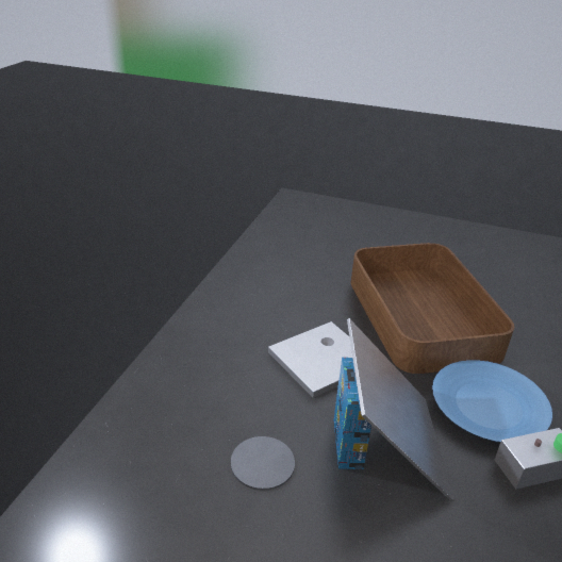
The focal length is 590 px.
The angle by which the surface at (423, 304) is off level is 0°.
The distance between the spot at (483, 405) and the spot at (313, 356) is 26.6 cm.
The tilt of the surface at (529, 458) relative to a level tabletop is 0°.
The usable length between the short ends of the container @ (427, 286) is 28.3 cm.
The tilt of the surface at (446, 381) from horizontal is 22°.
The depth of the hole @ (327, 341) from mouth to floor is 1.2 cm.
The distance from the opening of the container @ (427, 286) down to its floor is 5.9 cm.
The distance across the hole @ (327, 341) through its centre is 2.3 cm.
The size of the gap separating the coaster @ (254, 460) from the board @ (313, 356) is 10.2 cm.
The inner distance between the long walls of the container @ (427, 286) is 18.4 cm.
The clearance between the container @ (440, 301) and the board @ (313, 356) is 3.0 cm.
